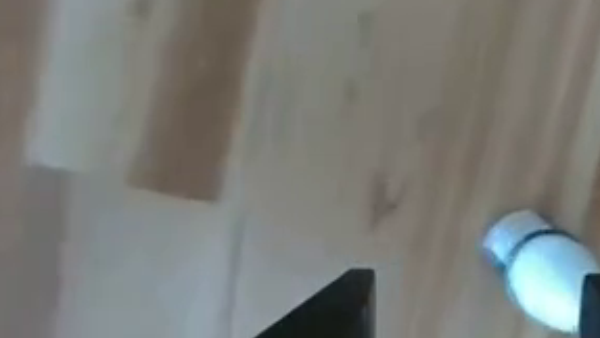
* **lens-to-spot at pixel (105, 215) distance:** 17.1 cm.
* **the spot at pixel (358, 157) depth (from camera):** 16.4 cm.
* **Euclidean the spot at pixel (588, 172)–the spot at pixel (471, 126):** 3.2 cm.
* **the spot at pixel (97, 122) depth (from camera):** 16.8 cm.
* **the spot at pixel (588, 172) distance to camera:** 15.9 cm.
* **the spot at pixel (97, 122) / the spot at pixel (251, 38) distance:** 4.1 cm.
